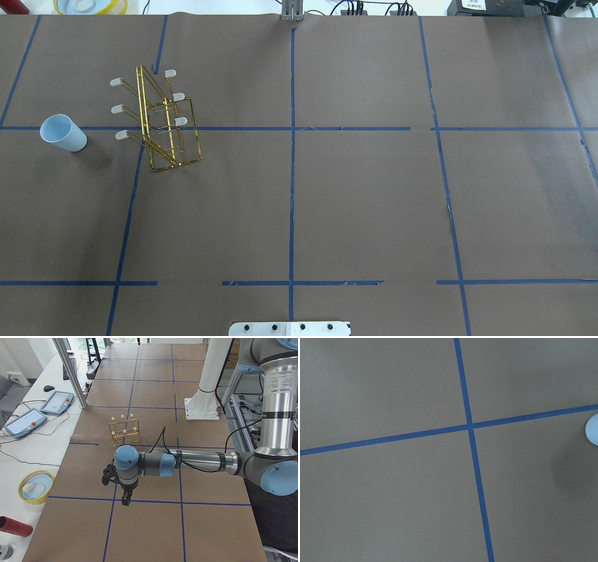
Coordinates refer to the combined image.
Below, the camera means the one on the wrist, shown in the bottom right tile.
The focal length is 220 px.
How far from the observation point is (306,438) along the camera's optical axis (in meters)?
0.395

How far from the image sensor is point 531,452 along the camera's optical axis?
38.5 centimetres

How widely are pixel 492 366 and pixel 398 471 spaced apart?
25.3cm

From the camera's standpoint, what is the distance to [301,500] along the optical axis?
391mm

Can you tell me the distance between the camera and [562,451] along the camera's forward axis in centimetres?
38.4

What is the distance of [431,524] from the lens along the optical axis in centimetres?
38.5

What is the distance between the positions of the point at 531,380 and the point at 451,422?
0.162 metres

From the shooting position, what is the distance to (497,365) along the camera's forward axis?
0.391m

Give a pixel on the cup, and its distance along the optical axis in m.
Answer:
(593, 429), 0.360 m

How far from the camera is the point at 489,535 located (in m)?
0.382

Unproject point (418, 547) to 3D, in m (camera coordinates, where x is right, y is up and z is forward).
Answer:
(-0.054, -0.171, 0.384)

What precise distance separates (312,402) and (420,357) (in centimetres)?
21.7

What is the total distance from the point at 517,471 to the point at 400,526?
0.755 ft

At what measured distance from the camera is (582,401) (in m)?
0.386

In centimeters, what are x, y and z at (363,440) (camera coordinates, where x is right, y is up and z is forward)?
(-15.6, 1.9, 39.2)
